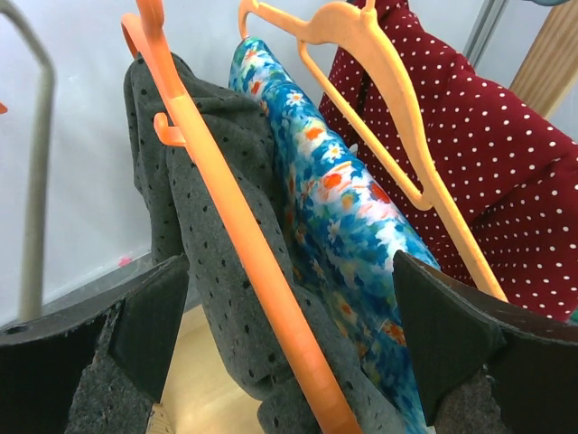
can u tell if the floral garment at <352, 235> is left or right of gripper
Confirmed: right.
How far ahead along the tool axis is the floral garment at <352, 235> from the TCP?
Around 0.067m to go.
